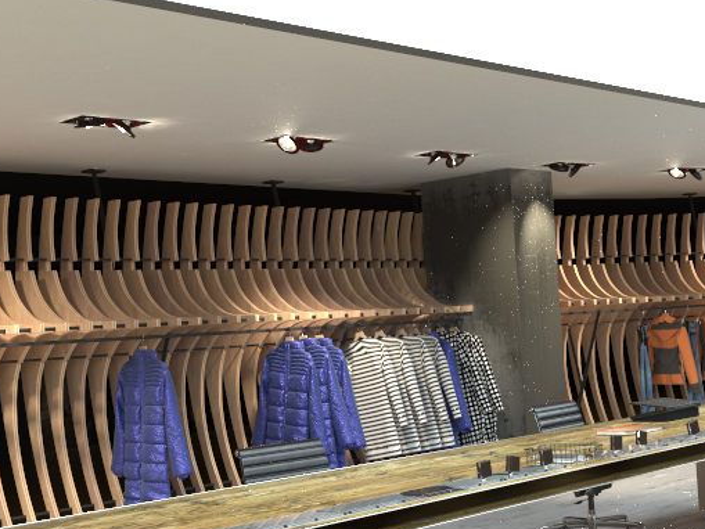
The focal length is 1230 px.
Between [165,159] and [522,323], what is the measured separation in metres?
3.58

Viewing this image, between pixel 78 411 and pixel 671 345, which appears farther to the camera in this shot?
pixel 671 345

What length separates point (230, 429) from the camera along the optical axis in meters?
18.9

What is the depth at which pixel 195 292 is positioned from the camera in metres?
10.2

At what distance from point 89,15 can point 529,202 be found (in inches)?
257

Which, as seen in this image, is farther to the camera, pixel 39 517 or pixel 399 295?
pixel 399 295

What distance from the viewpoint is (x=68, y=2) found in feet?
17.0

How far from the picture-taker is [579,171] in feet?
38.2

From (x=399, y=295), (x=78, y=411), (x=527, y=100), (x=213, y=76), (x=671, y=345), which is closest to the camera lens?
(x=213, y=76)

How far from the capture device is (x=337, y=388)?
9.85 metres

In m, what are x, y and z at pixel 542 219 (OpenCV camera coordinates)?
(1.78, -0.42, 11.41)

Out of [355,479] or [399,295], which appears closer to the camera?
[355,479]

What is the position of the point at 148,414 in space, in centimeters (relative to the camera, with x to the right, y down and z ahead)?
(-144, 107, 888)

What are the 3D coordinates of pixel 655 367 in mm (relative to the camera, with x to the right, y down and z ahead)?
(3341, 1136, 13281)

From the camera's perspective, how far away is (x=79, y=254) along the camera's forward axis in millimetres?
16955

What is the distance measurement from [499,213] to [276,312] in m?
2.33

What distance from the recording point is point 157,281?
9.97 m

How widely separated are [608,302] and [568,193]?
1.54 m

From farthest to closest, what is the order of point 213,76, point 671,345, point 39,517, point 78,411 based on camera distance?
point 671,345
point 39,517
point 78,411
point 213,76

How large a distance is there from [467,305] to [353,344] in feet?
4.69

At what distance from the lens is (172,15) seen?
17.9 feet

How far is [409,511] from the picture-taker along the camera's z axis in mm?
4628

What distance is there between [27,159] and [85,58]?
3286 millimetres
